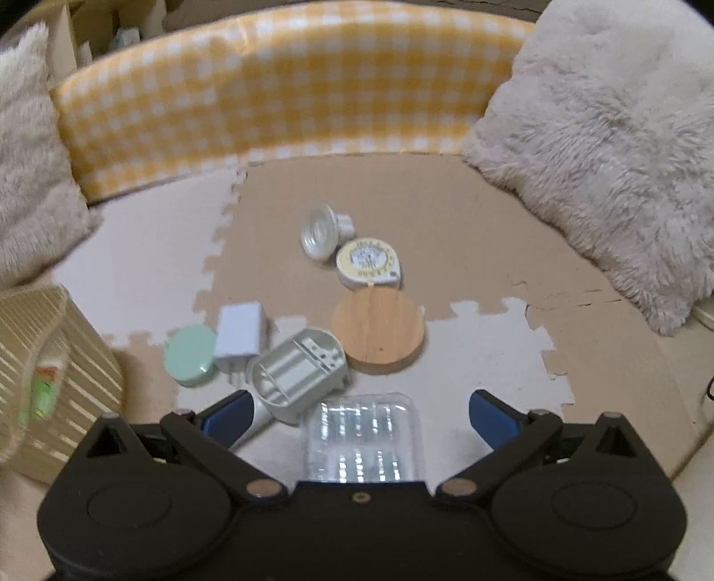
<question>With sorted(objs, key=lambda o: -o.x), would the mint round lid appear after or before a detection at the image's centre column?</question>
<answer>after</answer>
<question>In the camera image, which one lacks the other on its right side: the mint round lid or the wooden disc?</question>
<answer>the wooden disc</answer>
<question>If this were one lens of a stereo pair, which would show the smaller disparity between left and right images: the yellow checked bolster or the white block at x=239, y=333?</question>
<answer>the yellow checked bolster</answer>
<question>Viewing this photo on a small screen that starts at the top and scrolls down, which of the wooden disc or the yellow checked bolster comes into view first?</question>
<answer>the yellow checked bolster</answer>
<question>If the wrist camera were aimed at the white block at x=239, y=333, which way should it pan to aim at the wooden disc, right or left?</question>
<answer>right</answer>
